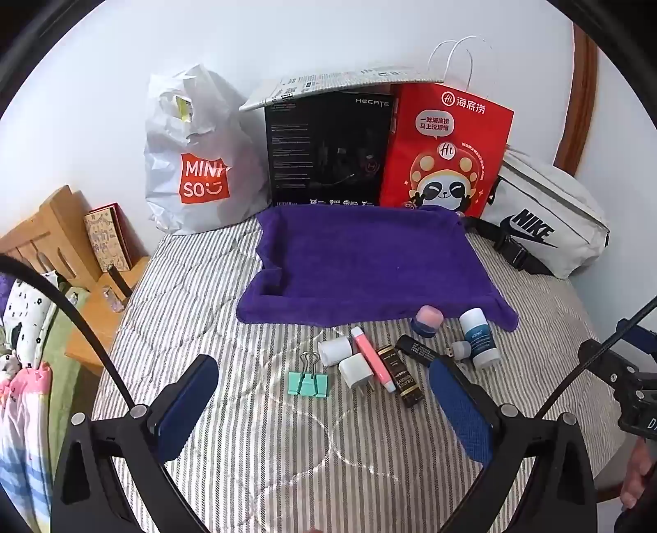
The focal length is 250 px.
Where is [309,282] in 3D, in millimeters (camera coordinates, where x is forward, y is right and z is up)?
(352, -20, 3)

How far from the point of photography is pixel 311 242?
407 mm

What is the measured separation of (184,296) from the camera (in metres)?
0.337

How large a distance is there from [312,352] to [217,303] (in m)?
0.152

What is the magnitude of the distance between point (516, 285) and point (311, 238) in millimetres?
387

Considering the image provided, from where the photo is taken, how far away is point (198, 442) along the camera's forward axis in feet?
0.672

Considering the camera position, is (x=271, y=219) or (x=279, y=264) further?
(x=271, y=219)

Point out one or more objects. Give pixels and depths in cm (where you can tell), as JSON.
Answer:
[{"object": "charger plug", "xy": [356, 371], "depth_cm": 24.9}, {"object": "waist bag", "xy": [546, 217]}, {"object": "paper bag", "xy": [447, 151], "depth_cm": 36.2}, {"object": "towel", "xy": [361, 262], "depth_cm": 37.9}, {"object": "plastic bag", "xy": [192, 156]}, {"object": "bottle", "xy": [479, 338], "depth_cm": 26.5}]

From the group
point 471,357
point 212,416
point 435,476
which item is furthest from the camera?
point 471,357

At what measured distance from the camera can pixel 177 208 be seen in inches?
14.57

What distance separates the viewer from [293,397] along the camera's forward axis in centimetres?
25.1

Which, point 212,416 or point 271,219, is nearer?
point 212,416

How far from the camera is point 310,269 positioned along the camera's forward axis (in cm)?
36.7

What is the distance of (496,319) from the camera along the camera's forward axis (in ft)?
1.002

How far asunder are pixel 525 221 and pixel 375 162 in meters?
0.330

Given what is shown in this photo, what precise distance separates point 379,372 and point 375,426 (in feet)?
0.196

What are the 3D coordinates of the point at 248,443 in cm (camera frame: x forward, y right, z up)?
(21.1, -7.7, -16.2)

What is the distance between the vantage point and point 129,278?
586 mm
